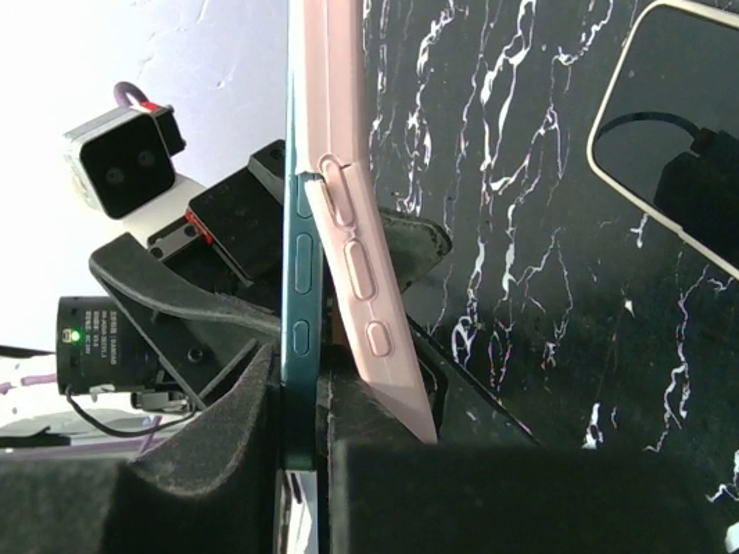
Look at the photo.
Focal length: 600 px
camera range gap the spot at <216, 280> over the pink phone case @ <340, 89> ... 6.5 in
camera range gap the spot at <265, 262> over the spot at <219, 520> ... 8.6 in
camera range gap the spot at <433, 115> over the spot at <583, 394> ... 6.0 in
3D dist the spot at <583, 394> to the pink phone case @ <340, 89> ... 9.5 in
the spot at <596, 270> depth estimate ... 11.7 in
the spot at <64, 305> distance from viewpoint ... 12.5 in
